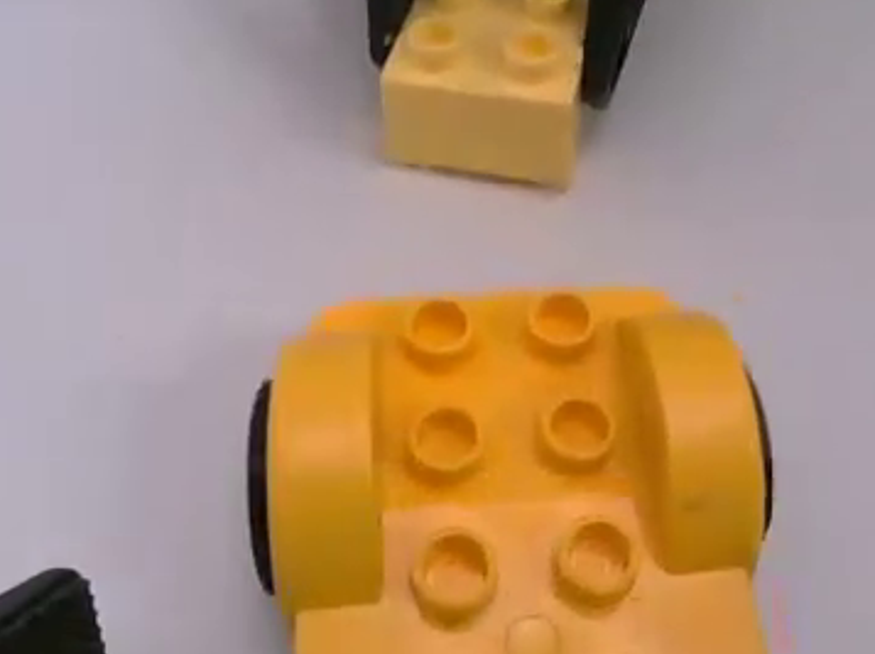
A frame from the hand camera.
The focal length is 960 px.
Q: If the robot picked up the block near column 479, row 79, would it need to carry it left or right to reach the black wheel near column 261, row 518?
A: Left.
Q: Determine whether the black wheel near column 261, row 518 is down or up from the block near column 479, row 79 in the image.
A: Down.
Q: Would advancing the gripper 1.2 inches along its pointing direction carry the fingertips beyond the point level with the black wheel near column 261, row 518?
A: Yes.
